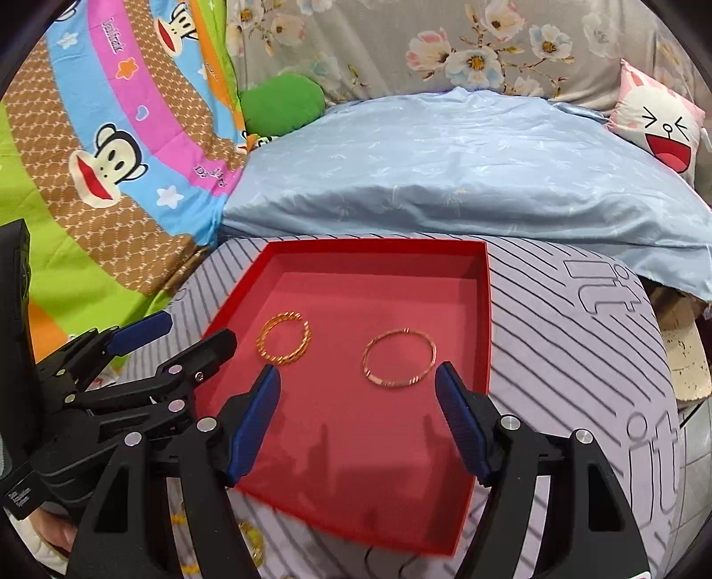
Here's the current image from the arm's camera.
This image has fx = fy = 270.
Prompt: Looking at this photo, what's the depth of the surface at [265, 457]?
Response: 18.8 centimeters from the camera.

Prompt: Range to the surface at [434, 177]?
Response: Roughly 36.6 centimeters from the viewpoint.

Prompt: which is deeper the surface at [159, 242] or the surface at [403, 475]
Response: The surface at [159, 242] sits farther back.

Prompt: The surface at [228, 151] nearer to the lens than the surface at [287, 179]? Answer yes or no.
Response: no

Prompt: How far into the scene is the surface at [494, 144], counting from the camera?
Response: 42.6 centimeters.

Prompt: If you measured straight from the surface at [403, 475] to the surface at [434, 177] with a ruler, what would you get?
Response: Estimated: 37.3 centimeters.

